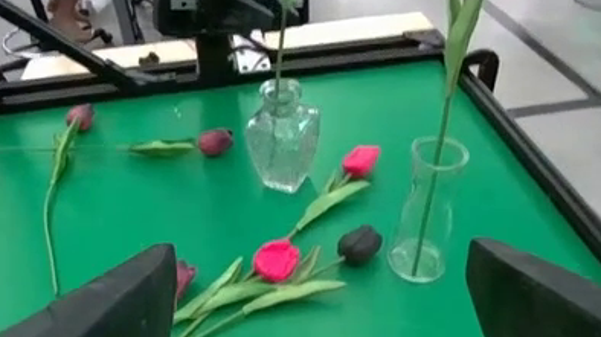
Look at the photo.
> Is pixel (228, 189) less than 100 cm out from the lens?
yes
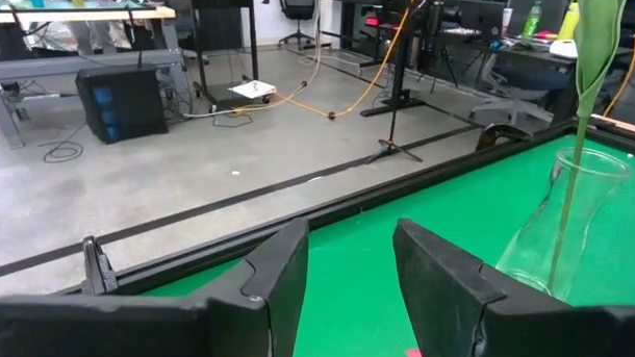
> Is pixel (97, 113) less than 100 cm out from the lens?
no
